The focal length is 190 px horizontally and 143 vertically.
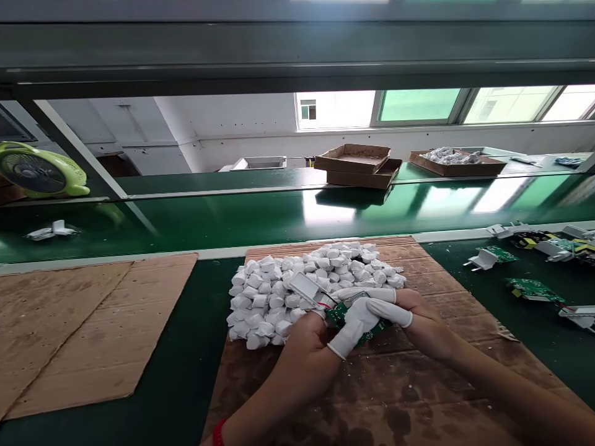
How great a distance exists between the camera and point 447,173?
0.84 meters

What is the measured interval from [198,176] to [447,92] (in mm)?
2597

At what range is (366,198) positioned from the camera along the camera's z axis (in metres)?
0.77

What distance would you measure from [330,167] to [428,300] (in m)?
0.66

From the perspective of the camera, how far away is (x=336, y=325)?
19.2 cm

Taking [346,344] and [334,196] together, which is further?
[334,196]

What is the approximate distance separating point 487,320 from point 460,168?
0.88 meters

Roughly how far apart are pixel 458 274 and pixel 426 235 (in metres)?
0.14

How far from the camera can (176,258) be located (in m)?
0.43

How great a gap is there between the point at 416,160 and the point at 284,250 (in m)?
1.07

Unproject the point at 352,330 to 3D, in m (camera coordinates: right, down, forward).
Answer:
(0.051, 0.131, 0.177)

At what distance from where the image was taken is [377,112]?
1830 millimetres

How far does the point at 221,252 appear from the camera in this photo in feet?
1.47

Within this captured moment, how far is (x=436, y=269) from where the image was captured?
14.00 inches

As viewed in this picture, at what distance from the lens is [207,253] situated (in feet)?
1.47

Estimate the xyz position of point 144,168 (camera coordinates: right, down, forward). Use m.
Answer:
(-1.325, -0.636, 1.759)

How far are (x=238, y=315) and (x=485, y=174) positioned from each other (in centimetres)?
117.2

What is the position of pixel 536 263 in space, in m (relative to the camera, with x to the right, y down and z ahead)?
(0.480, 0.107, 0.364)

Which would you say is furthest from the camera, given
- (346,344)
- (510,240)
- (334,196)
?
(334,196)

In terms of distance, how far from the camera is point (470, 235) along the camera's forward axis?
0.45 m

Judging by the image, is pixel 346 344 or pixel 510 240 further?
pixel 510 240

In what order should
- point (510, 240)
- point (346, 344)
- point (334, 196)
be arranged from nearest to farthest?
point (346, 344)
point (510, 240)
point (334, 196)
